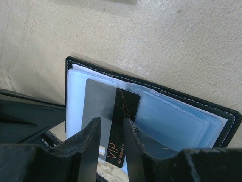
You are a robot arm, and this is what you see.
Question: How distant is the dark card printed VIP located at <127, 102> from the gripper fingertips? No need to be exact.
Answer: 2 cm

